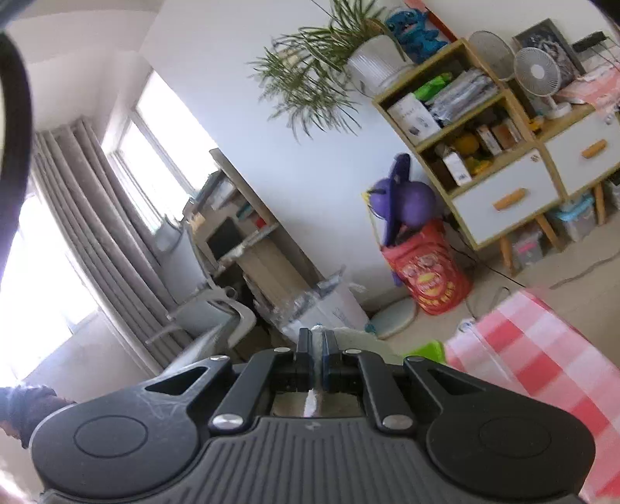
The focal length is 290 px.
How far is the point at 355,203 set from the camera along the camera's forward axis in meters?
1.278

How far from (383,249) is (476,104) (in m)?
0.665

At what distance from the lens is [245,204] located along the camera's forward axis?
1.564 meters

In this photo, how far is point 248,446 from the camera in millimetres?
48

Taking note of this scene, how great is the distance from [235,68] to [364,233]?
3.374 feet

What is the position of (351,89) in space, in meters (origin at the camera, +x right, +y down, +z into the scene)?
(0.149, -0.687, 0.946)

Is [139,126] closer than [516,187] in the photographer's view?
No

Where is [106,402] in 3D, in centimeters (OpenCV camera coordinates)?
(-5.0, 3.2, 5.2)

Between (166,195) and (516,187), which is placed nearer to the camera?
(516,187)

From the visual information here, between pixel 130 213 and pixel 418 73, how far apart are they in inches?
79.74

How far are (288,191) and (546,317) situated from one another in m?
1.246

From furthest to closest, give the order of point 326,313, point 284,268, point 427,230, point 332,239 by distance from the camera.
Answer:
point 284,268
point 332,239
point 326,313
point 427,230

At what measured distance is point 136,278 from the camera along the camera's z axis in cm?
157.2

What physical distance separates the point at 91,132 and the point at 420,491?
2727 mm

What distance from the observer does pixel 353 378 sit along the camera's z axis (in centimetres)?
8.8

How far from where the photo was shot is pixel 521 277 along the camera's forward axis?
85.2 centimetres

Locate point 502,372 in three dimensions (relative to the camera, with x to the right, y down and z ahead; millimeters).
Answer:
(268, 145, 324)

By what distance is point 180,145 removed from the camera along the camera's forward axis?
171.1cm

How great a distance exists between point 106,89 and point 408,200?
90.58 inches

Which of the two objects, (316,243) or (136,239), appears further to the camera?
(136,239)

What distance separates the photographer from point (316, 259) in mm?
1533

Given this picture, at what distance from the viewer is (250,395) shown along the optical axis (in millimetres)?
67

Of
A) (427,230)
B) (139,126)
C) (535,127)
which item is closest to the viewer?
(535,127)
